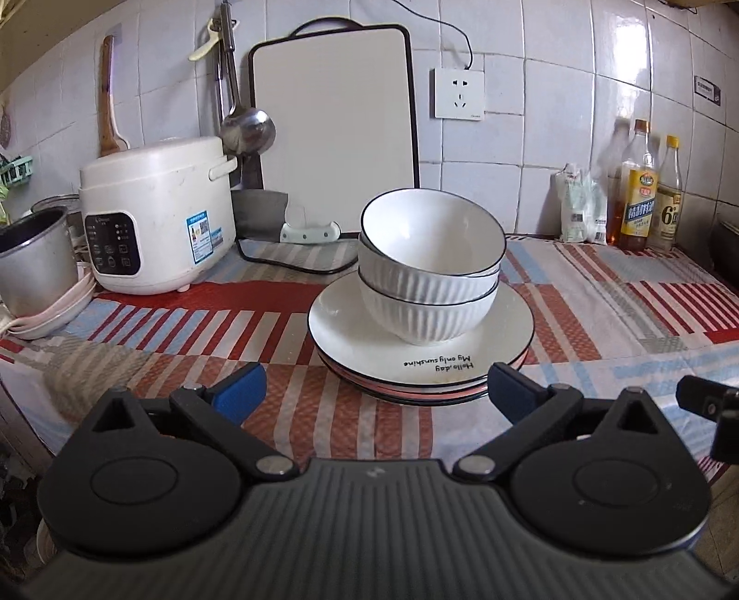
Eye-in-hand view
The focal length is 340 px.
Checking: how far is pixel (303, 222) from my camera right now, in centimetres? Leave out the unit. 58.1
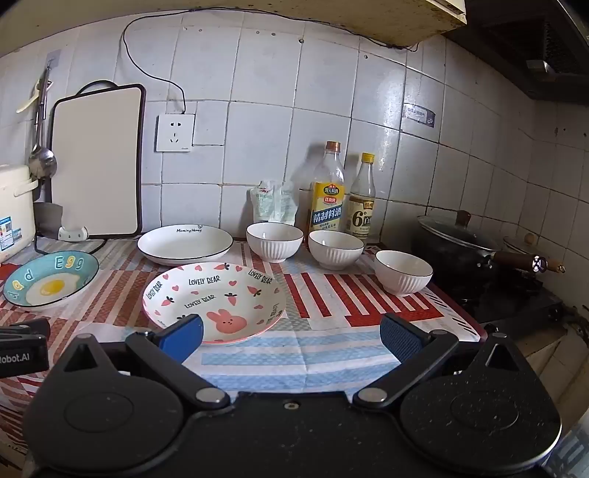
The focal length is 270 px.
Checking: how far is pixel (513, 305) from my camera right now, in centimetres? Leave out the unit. 59.5
